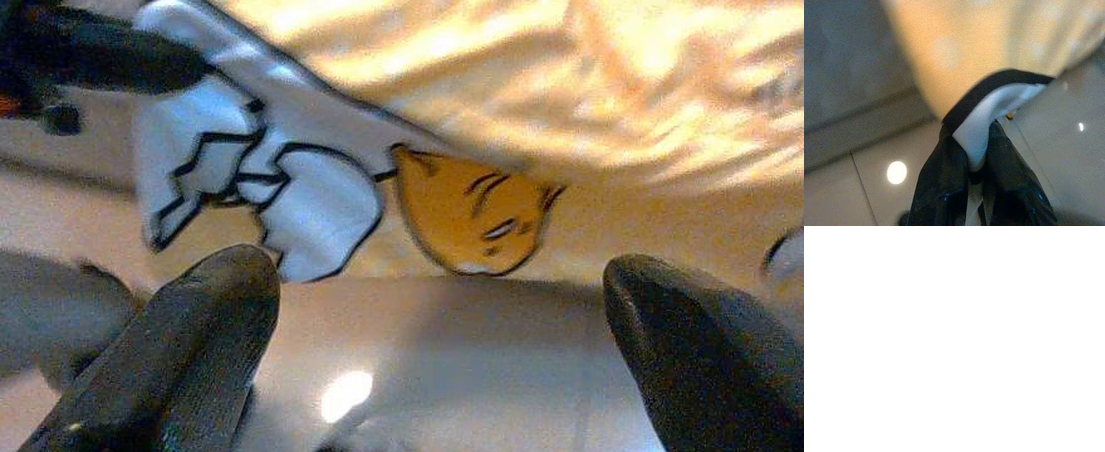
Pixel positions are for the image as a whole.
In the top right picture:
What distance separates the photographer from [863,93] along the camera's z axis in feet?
0.99

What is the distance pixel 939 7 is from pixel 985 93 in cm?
3.5

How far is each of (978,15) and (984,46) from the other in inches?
0.45

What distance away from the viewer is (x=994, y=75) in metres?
0.06

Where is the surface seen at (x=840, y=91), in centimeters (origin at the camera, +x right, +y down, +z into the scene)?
(-16.7, -3.3, 27.4)

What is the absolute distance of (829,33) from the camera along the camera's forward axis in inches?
7.39

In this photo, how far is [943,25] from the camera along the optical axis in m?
0.07

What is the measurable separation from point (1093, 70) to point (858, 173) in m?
1.05

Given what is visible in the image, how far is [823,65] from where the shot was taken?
0.22 meters

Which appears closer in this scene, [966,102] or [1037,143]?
[966,102]

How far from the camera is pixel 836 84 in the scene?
10.12 inches

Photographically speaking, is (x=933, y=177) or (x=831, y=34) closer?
(x=933, y=177)

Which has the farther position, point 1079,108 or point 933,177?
point 1079,108

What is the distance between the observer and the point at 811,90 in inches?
9.73

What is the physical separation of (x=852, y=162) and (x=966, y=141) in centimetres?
65.9

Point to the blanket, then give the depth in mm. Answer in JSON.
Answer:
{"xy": [988, 122], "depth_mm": 64}

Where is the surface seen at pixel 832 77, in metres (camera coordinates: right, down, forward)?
(-0.157, -0.047, 0.243)

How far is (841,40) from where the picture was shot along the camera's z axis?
199 mm
